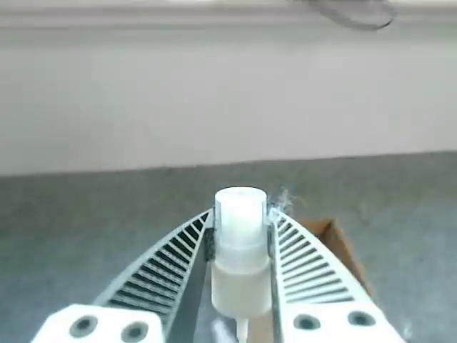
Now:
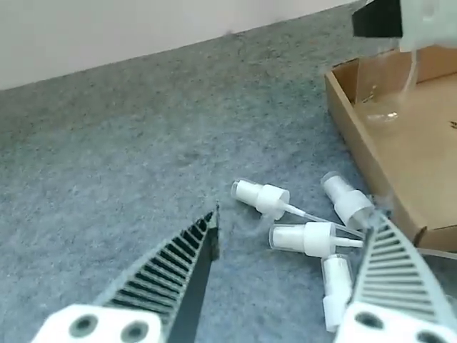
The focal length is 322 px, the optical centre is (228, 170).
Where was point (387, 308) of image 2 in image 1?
on the gripper
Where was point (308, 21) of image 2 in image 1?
[222, 171]
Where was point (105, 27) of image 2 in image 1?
[60, 152]
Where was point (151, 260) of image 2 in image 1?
on the gripper
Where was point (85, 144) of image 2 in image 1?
[32, 260]
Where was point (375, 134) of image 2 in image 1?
hidden
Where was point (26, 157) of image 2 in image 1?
out of view
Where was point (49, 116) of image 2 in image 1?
out of view
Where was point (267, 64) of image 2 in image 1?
[189, 206]
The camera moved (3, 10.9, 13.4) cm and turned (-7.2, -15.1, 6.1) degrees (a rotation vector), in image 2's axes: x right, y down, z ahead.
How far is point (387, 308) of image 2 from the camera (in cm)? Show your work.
In image 1: it moves with the camera, so can't triangulate
Depth by eye ≈ 7.7 cm
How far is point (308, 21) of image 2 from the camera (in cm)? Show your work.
In image 1: (222, 171)
Lens distortion: small
Without the rotation = (222, 171) rotated by (7.2, 15.1, -6.1) degrees = (307, 126)
Disparity in y = 126 - 21 = 105 px
Pixels from centre = 126 - 170 = -44 px
Depth = (focal length × move down - pixels from centre × move ahead) / disparity = (322 × 10.9 - (-44) × 13.4) / 105 = (3509.8 - (-589.6)) / 105 = 4099.4 / 105 = 39.0 cm
